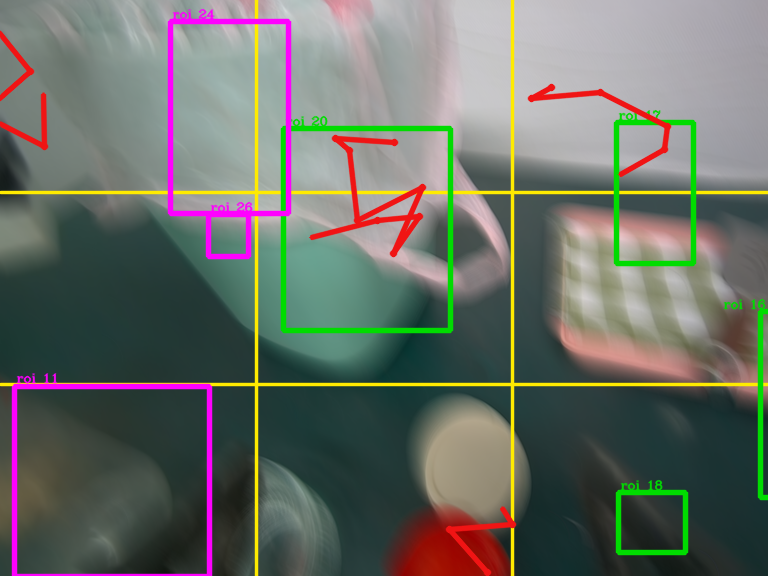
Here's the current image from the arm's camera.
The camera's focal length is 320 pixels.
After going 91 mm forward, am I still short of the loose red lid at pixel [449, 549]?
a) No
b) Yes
a
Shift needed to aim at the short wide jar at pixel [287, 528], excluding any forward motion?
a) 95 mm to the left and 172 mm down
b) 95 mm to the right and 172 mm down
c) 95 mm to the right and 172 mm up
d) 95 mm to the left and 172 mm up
a
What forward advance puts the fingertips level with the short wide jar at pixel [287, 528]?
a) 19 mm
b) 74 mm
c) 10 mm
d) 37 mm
b
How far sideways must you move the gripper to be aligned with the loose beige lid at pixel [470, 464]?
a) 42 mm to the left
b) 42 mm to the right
b
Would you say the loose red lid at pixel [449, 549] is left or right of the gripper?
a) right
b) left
a
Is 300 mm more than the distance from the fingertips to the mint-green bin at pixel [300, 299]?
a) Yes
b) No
a
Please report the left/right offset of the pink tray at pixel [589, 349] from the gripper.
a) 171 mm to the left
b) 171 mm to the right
b
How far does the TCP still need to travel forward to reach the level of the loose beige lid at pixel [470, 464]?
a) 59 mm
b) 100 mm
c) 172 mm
b
